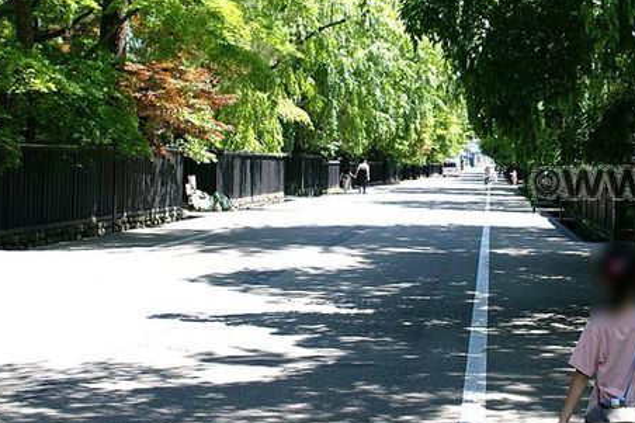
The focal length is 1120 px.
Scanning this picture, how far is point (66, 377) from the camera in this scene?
10.1 metres

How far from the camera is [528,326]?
13315 mm

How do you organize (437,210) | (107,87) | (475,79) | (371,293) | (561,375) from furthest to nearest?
(437,210), (107,87), (371,293), (475,79), (561,375)

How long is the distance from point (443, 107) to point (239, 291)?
45787 millimetres

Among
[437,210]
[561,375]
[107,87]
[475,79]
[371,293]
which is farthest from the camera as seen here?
[437,210]

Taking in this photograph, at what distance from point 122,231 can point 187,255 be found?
8870mm

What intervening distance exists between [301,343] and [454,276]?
7352 mm

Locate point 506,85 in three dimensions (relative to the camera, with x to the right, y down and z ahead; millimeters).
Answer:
(2191, -1466, 12843)

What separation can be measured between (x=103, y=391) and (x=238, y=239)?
734 inches

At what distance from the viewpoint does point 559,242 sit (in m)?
26.7

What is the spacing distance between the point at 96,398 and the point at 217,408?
1.03 meters

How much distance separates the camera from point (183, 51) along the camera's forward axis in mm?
28134

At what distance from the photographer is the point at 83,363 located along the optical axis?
35.6 ft

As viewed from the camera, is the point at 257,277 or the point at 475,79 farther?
the point at 257,277

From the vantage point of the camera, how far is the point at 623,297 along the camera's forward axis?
901 mm

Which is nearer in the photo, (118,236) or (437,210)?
(118,236)

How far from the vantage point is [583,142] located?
1488cm

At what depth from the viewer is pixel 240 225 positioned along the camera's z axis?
111 feet

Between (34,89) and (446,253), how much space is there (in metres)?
9.33

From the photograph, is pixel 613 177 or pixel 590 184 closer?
pixel 613 177

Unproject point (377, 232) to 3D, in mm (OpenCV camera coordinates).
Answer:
(1594, 555, 29760)

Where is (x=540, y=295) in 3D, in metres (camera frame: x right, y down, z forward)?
(3.26, 1.24, 16.29)

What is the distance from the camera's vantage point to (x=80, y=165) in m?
29.2
